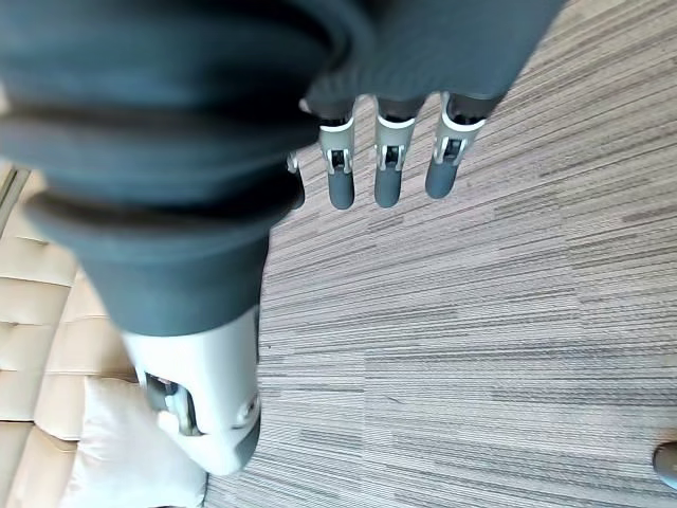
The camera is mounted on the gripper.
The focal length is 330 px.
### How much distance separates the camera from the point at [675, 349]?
About 453mm

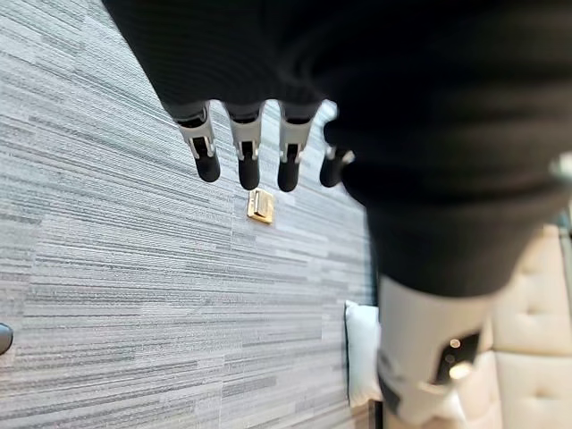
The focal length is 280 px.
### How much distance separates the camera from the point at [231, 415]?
About 731mm

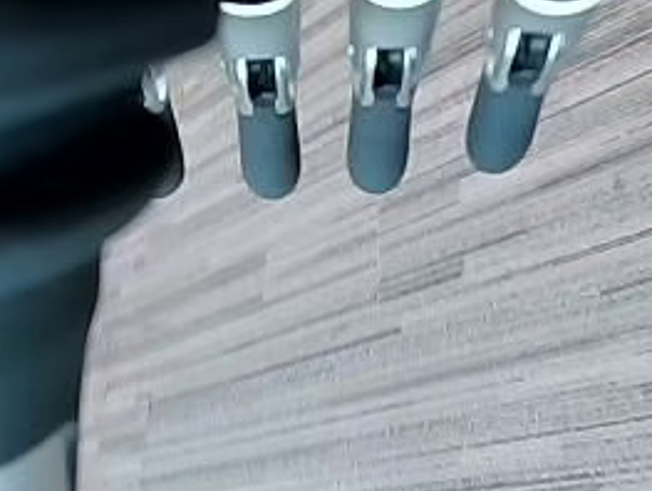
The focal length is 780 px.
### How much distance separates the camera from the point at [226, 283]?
About 1018mm

